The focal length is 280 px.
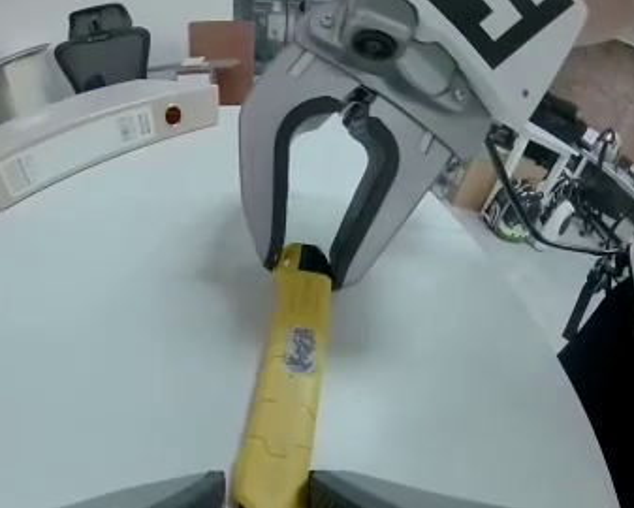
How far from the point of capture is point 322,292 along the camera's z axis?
5.90 inches

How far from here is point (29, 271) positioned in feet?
0.47

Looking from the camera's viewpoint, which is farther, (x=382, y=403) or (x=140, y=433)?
(x=382, y=403)

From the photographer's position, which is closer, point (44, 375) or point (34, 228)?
point (44, 375)

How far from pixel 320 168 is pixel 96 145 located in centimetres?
26.1

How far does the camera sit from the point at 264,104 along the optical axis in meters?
0.13

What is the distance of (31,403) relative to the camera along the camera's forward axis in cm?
8.1

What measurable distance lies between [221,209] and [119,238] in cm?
8.5

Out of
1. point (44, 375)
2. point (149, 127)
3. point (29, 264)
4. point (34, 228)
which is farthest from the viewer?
point (149, 127)

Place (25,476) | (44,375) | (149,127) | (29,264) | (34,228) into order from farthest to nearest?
(149,127), (34,228), (29,264), (44,375), (25,476)

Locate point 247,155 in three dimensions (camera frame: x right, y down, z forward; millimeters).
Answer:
(-33, -50, 140)

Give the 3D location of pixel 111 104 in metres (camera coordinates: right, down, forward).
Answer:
(-0.243, -0.207, 0.300)

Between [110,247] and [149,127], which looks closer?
[110,247]

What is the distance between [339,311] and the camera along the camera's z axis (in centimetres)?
17.1

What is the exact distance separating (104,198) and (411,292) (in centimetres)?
27.6

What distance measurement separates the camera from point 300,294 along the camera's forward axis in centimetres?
14.3

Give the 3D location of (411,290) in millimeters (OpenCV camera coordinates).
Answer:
(66, 24, 199)

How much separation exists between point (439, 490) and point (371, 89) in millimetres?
190

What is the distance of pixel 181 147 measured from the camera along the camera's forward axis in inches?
13.21

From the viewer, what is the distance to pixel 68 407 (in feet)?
0.29

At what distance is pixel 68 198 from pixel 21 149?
80 mm

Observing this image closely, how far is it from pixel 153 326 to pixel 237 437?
78mm

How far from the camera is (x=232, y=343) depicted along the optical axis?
0.14 meters
